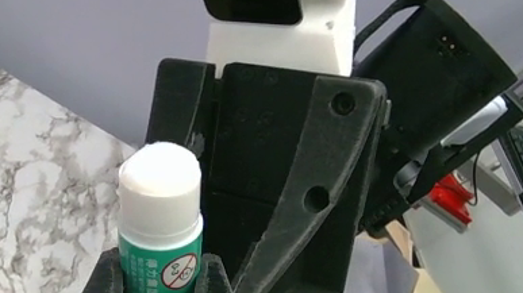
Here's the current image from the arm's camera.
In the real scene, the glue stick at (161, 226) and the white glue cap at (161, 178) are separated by 0.4in, point to point.
